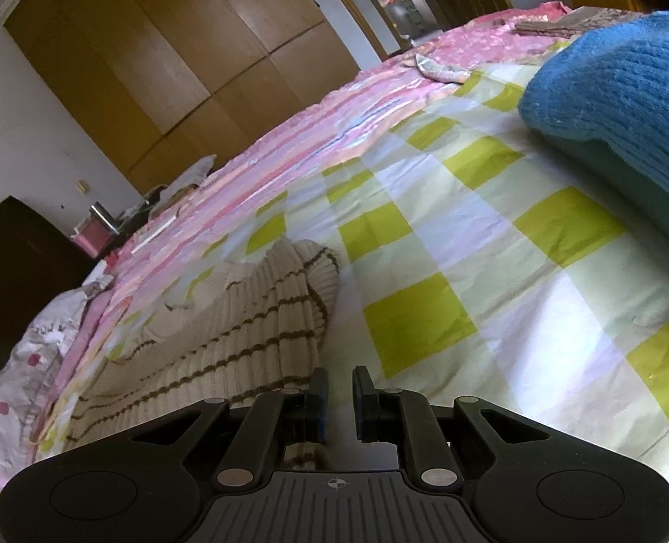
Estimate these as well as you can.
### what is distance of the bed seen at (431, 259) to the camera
22.2 cm

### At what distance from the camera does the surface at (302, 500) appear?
4.9 cm

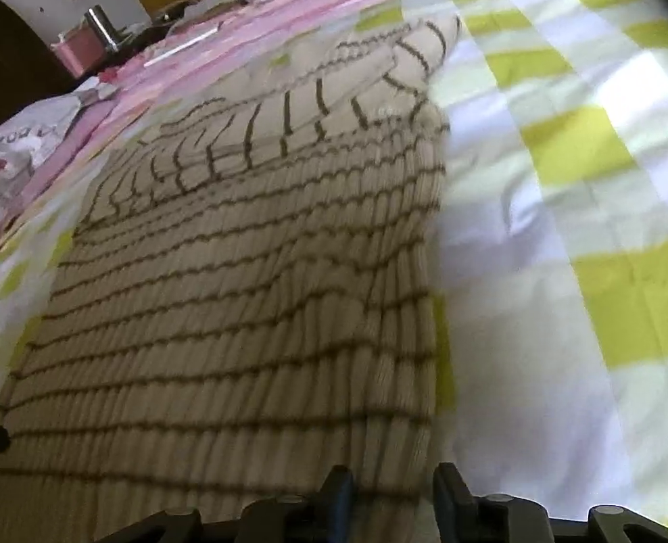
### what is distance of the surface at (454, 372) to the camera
18.3 cm

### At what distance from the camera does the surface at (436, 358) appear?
18.4 cm

